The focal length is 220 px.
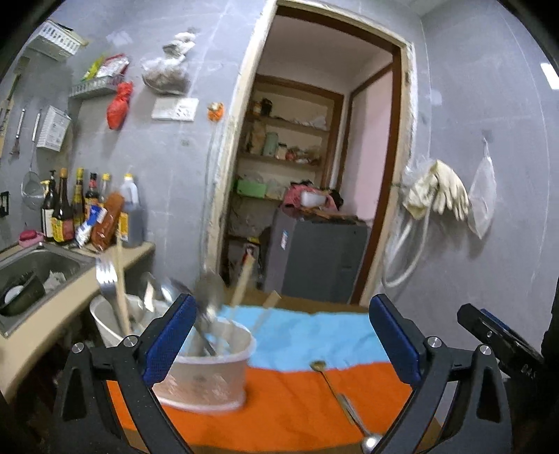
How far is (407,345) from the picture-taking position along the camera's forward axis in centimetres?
6.7

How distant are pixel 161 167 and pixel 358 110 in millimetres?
1659

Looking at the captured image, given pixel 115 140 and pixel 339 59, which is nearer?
pixel 115 140

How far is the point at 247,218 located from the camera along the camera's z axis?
2.008m

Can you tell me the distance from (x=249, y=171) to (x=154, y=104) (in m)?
1.408

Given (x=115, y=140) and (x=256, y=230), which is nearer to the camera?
(x=115, y=140)

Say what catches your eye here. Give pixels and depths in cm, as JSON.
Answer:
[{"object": "cloth", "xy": [297, 412], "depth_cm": 22.1}, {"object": "white utensil holder", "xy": [206, 367], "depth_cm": 16.0}]

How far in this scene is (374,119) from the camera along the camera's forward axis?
1286mm

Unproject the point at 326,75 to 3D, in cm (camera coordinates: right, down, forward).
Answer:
(46.1, -162.6, 170.8)

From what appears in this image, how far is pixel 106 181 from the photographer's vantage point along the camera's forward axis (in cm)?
60.1

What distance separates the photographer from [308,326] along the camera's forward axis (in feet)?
1.350

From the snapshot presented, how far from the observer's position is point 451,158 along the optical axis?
620 mm

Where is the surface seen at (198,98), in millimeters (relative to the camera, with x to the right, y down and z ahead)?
(-291, -486, 608)

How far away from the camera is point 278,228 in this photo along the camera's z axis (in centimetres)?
139.1

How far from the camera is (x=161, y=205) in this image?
683 mm

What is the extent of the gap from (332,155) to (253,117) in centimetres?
83.1

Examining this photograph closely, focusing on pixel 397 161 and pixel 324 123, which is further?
pixel 324 123

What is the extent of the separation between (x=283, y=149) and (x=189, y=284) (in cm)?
159.4
